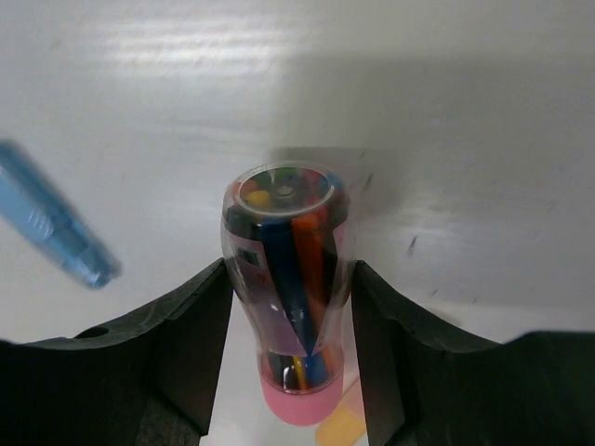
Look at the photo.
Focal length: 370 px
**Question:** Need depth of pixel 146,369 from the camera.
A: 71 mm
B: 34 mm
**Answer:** A

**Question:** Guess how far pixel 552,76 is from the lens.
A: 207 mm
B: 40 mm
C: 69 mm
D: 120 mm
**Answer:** D

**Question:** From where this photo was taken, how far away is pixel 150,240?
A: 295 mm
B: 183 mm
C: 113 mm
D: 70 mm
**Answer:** B

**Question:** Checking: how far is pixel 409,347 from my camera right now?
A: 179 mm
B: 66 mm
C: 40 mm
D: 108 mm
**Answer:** B

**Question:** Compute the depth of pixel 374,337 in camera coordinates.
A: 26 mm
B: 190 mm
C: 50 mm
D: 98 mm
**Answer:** D

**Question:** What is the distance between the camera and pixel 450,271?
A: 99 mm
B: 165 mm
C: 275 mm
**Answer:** B

